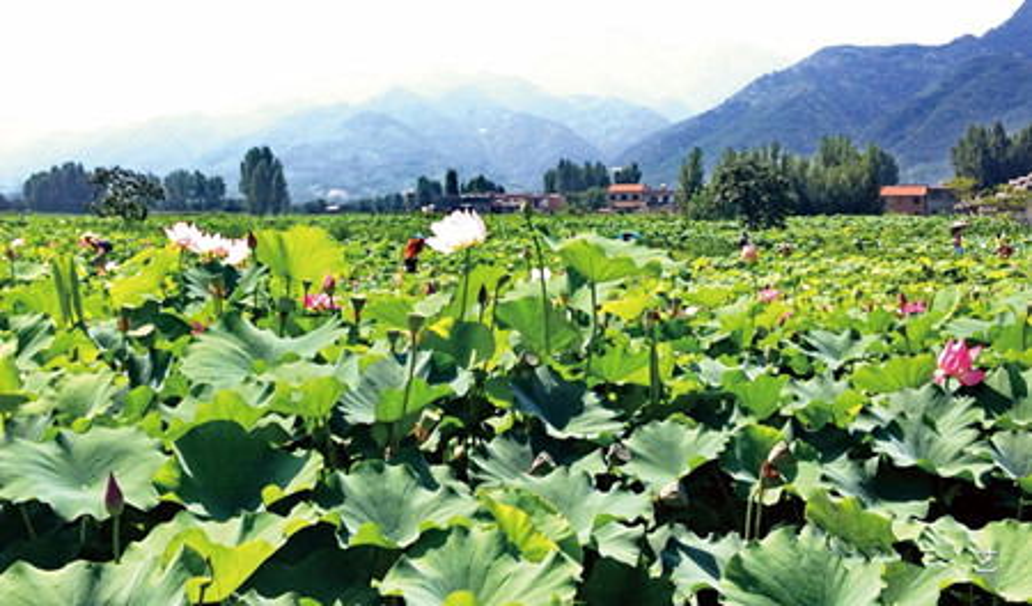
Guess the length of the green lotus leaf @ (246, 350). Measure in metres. about 0.55 m
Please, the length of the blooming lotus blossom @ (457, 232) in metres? about 0.20 m
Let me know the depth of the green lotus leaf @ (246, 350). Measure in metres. about 3.88 m
